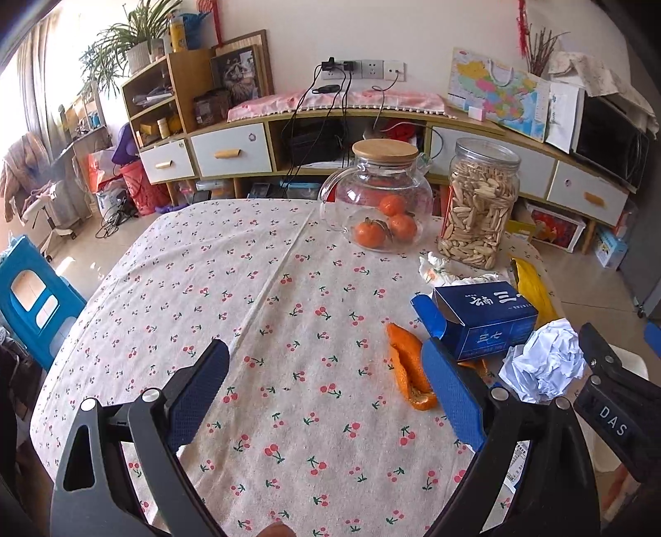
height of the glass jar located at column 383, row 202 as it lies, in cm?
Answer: I'd say 12.4 centimetres.
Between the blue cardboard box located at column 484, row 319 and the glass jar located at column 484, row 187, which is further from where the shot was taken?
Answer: The glass jar is the farther one.
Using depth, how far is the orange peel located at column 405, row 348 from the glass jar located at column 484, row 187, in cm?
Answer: It's about 19.7 centimetres.
